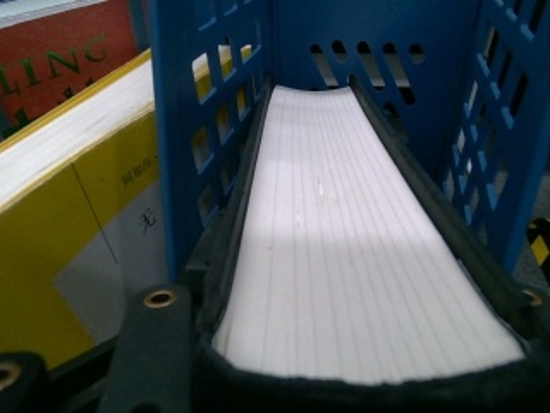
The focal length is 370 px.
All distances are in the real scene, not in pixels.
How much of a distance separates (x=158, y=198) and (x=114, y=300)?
2.5 cm

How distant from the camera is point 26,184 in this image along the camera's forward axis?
0.077m

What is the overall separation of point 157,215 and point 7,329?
1.47 inches

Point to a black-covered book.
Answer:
(353, 233)

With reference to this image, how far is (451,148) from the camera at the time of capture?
0.155m

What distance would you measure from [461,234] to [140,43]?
13.7 cm

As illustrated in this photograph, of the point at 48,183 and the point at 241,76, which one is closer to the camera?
the point at 48,183

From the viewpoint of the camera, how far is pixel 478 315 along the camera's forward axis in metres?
0.062

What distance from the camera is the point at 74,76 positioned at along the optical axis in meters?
0.127

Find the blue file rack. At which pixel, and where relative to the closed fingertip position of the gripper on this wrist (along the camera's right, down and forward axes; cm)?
(516, 129), offset (4.2, -2.4, -3.1)

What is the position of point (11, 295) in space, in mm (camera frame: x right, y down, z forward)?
(-52, 18, 75)

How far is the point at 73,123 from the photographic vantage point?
98mm

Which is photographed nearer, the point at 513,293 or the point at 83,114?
the point at 513,293

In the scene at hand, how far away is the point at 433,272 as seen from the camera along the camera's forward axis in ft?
0.230

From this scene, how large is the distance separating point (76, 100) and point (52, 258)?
5.1 cm

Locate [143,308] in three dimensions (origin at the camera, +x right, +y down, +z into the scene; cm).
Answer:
(-2.2, 1.7, 6.4)

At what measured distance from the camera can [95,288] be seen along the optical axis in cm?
9.5

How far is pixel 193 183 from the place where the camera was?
0.089 m

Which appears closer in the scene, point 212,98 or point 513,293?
point 513,293
